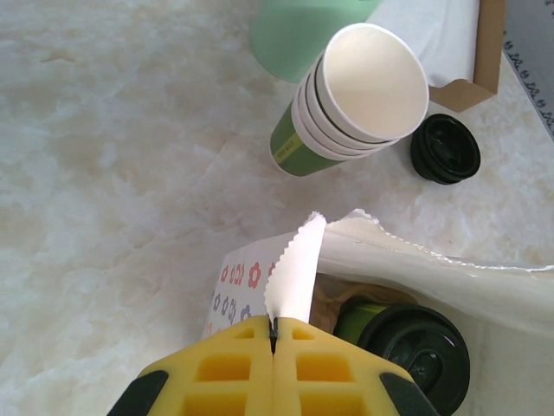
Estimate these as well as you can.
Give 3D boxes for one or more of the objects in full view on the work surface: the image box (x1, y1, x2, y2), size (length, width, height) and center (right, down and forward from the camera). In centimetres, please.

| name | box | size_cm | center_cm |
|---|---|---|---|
| stacked paper cup | [270, 23, 428, 176] | [8.6, 8.5, 15.8] | [4.6, -7.6, 31.4] |

